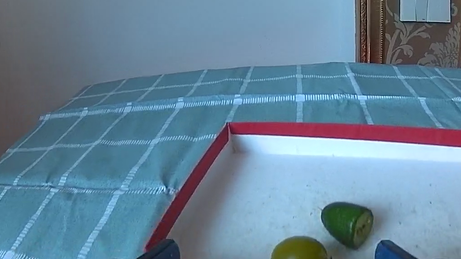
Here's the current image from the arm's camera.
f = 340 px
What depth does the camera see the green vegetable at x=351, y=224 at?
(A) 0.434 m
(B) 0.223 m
(B) 0.223 m
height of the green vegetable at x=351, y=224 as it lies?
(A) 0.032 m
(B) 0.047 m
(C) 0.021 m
(A) 0.032 m
